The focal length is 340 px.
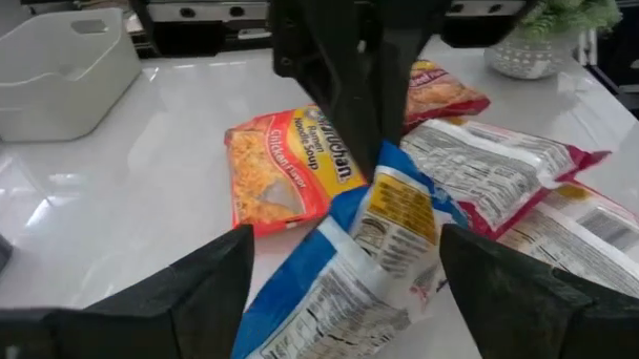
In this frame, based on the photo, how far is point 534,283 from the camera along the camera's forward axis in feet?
0.220

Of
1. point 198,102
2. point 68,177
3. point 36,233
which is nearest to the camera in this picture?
point 36,233

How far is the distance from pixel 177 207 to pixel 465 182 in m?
0.246

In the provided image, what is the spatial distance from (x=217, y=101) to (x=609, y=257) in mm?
406

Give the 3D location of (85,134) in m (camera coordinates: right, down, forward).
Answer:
(-0.284, -0.054, 0.410)

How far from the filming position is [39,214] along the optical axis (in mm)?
326

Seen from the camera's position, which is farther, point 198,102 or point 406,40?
point 198,102

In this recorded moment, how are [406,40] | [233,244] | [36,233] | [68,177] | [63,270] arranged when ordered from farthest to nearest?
[68,177]
[36,233]
[63,270]
[406,40]
[233,244]

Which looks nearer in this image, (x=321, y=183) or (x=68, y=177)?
(x=321, y=183)

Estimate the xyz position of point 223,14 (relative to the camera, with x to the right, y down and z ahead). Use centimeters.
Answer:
(-4.2, -7.2, 14.8)

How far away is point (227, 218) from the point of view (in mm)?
298

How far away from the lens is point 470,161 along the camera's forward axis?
24.8cm

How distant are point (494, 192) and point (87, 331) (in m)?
0.227

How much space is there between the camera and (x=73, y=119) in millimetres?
389

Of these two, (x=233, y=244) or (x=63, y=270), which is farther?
(x=63, y=270)

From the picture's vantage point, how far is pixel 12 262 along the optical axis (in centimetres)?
28.9

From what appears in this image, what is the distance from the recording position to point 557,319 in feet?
0.201

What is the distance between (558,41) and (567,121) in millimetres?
80

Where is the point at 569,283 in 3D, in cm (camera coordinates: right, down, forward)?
(4.9, 2.1, 6.6)

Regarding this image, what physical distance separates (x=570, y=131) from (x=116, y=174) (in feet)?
1.495

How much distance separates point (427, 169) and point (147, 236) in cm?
24.0

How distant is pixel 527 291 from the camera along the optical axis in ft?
0.226

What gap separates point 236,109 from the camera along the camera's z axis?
412mm
